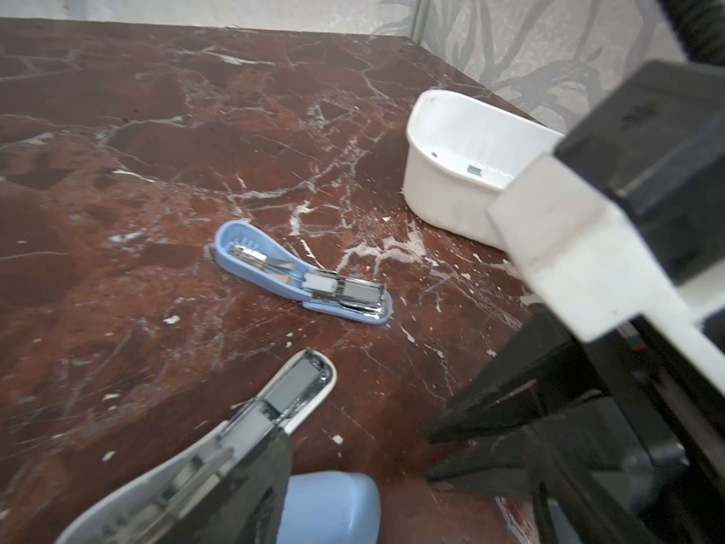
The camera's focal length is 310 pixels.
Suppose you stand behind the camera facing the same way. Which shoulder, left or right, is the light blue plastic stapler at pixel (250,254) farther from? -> right
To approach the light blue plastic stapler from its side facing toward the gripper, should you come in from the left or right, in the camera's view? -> right
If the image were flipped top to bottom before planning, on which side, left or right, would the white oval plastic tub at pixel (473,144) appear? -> right
